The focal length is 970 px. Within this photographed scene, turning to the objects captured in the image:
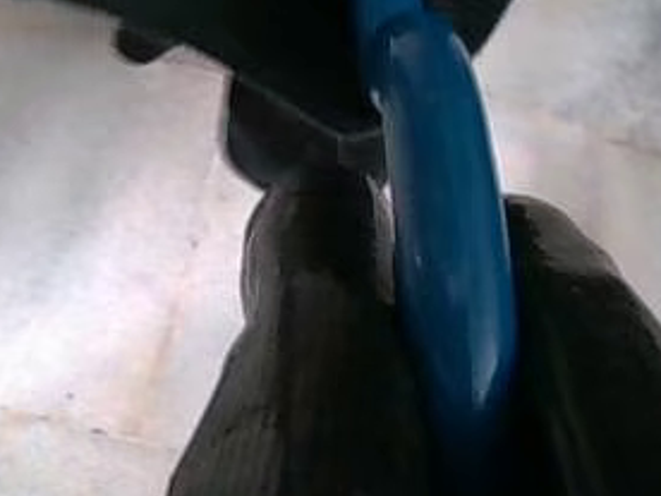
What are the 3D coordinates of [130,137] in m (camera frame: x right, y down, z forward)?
(-0.141, -0.078, 0.672)

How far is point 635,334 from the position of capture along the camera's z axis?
68 millimetres

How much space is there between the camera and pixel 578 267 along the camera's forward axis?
2.97 inches

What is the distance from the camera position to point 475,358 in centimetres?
6.7

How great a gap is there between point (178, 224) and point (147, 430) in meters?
0.151

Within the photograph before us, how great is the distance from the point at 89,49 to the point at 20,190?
0.355 ft

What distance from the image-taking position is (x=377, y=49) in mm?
89

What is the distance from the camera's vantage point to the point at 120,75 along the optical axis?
0.666 meters

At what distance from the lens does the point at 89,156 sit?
2.160 feet

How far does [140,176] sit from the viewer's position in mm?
678

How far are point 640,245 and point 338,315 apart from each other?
0.756 m

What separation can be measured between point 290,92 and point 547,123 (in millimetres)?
671

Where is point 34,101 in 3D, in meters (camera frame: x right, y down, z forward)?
(-0.200, -0.099, 0.640)

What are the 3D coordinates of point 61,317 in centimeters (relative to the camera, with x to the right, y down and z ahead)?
(-18.6, 4.8, 66.2)

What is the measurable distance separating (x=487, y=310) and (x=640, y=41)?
29.57 inches

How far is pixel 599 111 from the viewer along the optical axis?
2.499ft

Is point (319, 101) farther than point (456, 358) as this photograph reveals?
Yes

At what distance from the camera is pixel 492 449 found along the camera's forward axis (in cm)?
6.5
